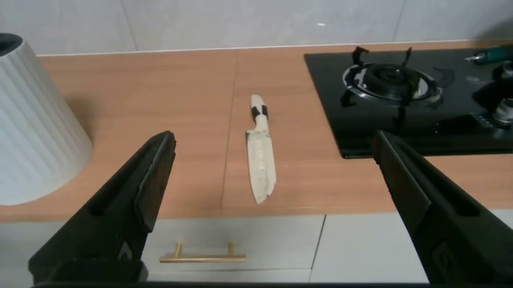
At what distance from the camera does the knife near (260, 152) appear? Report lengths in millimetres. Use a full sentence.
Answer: In camera coordinates, the knife near (260, 152) has a depth of 409 millimetres.
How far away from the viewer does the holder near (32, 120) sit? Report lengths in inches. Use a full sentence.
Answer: The holder near (32, 120) appears at a camera distance of 13.7 inches.
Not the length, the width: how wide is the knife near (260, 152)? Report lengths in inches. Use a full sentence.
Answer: The width across the knife near (260, 152) works out to 1.6 inches.
